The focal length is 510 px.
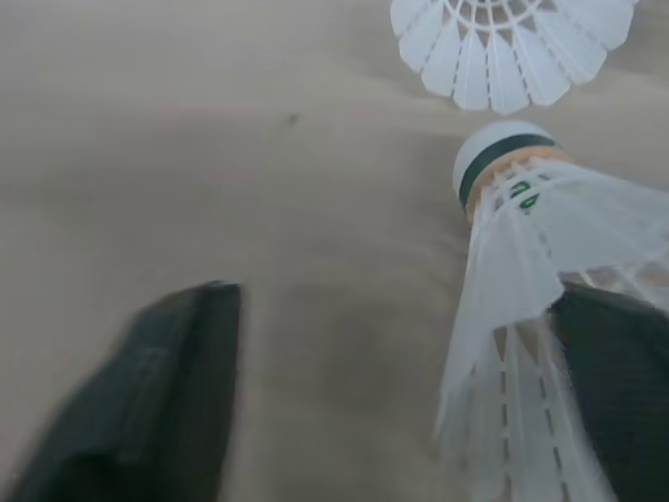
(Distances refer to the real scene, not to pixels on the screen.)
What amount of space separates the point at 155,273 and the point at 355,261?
5.0cm

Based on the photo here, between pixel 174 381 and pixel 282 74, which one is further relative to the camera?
pixel 282 74

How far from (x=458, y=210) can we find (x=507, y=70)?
4.8 cm

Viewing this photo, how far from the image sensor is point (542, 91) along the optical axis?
0.142 metres

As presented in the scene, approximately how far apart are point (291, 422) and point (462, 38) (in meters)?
0.120

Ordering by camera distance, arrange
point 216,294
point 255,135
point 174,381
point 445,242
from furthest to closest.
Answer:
1. point 255,135
2. point 445,242
3. point 216,294
4. point 174,381

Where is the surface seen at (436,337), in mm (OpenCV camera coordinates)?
(22, 19, 110)

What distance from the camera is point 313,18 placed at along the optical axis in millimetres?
187

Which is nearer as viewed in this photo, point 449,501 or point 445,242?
point 449,501

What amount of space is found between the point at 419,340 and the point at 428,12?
0.330 feet

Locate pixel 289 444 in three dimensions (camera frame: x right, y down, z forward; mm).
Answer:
(-9, 37, 97)

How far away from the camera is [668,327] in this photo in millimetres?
70

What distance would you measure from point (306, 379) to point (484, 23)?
117 mm

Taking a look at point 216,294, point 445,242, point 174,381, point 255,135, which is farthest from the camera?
point 255,135

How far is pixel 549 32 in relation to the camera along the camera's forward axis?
0.142 m

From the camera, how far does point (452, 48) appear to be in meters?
0.150

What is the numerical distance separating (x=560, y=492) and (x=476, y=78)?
4.43 inches

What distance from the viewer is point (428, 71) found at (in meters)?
0.150

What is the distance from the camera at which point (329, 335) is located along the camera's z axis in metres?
0.112

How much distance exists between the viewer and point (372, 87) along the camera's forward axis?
0.164 metres

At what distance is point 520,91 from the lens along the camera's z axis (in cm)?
14.4

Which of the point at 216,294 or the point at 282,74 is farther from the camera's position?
the point at 282,74

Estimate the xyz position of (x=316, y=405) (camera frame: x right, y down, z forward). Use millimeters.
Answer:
(-4, 31, 102)
